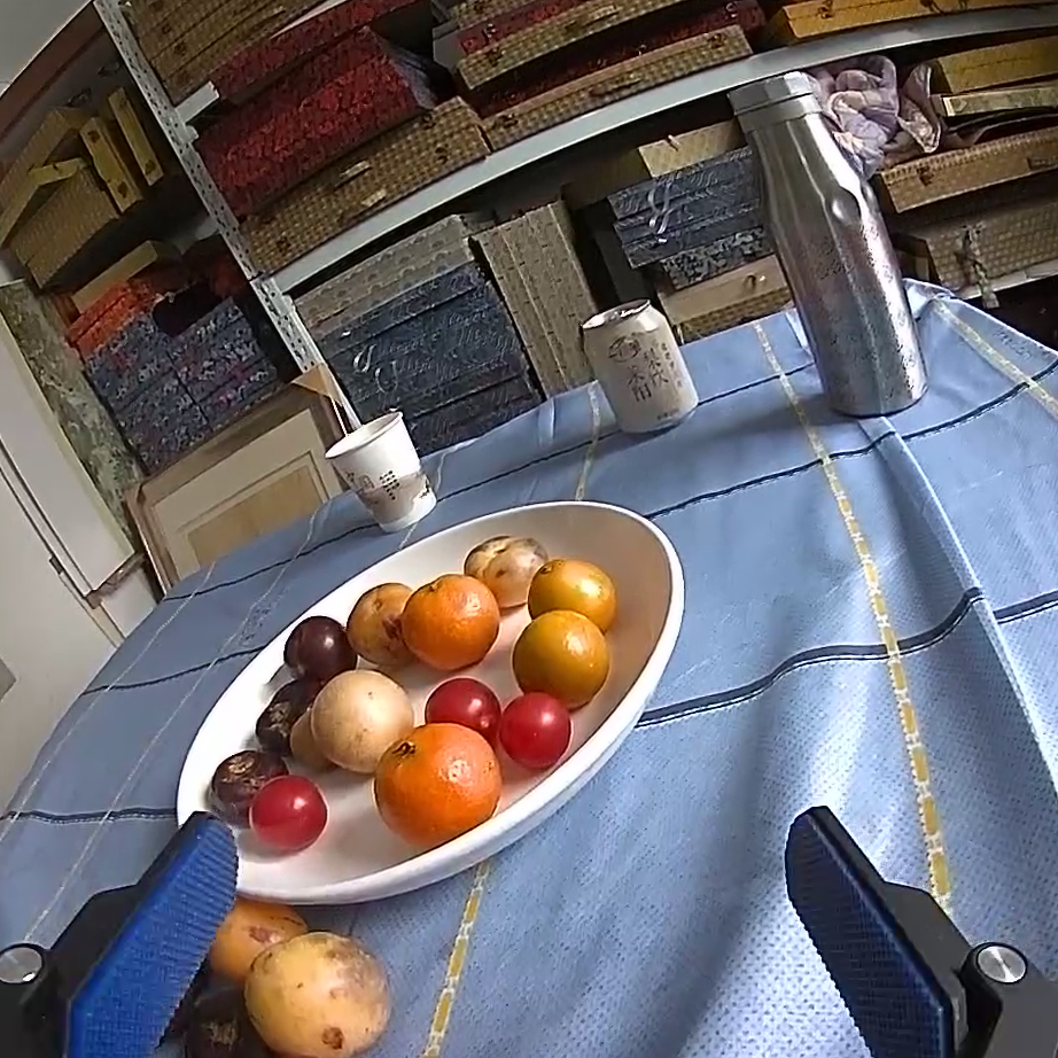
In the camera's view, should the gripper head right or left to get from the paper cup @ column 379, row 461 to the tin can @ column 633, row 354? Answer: right
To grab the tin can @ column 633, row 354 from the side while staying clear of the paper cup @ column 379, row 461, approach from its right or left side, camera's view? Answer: right
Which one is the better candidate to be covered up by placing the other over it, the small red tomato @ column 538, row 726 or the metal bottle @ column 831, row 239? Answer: the small red tomato
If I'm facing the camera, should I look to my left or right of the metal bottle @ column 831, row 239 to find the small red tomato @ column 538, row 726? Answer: right
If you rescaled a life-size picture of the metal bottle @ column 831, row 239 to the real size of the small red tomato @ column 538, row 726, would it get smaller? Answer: yes
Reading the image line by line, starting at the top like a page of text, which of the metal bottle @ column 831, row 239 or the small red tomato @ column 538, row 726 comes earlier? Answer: the metal bottle
